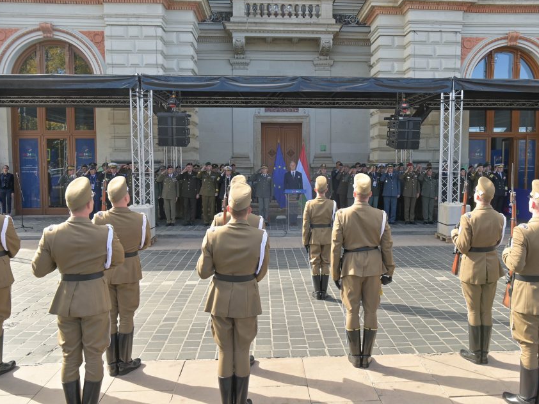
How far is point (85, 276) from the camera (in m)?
3.418
